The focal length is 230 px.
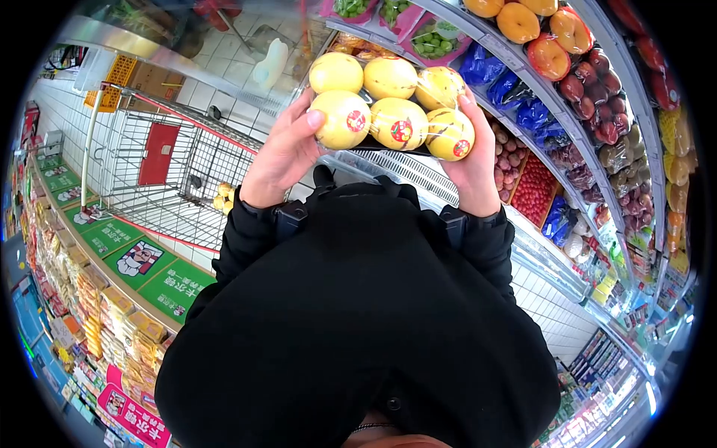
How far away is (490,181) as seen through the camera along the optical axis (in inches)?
9.34

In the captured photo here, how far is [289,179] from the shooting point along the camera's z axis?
264 millimetres

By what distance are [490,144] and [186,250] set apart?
2005 mm

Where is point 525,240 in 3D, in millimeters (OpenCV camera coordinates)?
(869, 76, 933)

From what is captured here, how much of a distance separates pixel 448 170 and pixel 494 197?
71mm

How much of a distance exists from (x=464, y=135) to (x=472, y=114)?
0.033 metres

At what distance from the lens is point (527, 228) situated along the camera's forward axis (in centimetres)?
90.3

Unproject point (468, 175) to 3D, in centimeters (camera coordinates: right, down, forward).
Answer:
(13.9, -6.2, 25.3)

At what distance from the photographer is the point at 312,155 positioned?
273mm

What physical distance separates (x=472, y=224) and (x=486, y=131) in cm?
12.8

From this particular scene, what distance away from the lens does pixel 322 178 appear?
1.409m

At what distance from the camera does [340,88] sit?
0.681 feet

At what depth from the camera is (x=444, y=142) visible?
21.9 centimetres

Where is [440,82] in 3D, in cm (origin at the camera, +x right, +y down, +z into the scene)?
(9.7, -16.2, 20.9)

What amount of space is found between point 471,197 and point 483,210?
2.4cm

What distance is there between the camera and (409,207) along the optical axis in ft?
1.166

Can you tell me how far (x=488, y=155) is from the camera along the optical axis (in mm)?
220
